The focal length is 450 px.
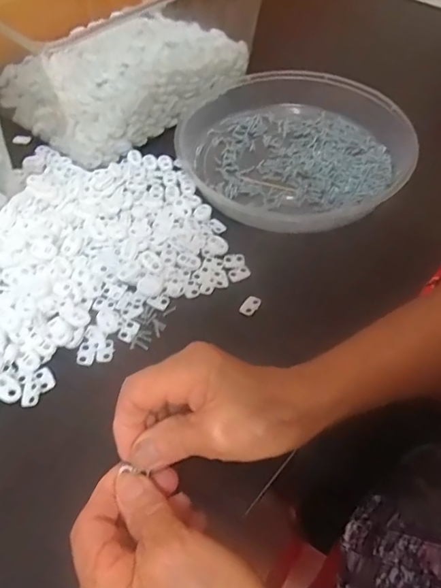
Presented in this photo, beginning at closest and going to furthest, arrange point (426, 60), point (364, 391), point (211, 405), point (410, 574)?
point (211, 405) < point (364, 391) < point (410, 574) < point (426, 60)

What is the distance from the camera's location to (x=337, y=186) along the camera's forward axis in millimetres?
446

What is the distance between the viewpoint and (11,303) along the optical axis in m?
0.35

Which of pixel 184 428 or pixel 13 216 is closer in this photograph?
pixel 184 428

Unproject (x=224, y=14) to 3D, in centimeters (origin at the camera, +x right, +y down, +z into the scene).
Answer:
(0.6, -36.4, 58.1)

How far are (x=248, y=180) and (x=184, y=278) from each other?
0.460 feet

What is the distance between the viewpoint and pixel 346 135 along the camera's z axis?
0.50 metres

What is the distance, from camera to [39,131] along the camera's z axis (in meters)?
0.50

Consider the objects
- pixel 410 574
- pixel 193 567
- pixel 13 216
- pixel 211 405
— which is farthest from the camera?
pixel 13 216

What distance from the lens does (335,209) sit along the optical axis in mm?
429

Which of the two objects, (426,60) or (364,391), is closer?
(364,391)

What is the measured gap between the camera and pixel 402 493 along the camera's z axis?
36.8 cm

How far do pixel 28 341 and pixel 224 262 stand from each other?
17.3 centimetres

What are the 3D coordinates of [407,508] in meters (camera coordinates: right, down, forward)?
(0.147, 0.169, 0.350)

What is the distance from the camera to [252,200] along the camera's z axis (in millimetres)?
442

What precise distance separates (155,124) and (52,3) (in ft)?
1.09

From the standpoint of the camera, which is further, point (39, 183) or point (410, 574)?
point (39, 183)

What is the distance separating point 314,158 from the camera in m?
0.47

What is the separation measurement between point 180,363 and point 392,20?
753mm

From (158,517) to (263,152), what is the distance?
380 millimetres

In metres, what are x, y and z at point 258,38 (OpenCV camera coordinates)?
(0.070, -0.474, 0.827)

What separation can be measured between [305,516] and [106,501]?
60.4cm

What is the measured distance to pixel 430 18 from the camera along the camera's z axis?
69.6 cm
